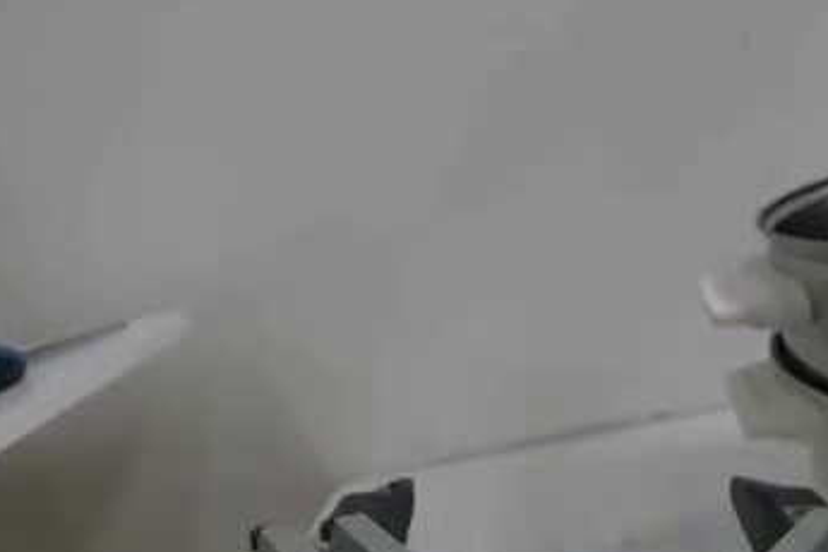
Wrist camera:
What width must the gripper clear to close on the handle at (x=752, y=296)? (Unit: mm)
46 mm.
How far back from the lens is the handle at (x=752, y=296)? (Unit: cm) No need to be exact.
39 cm.
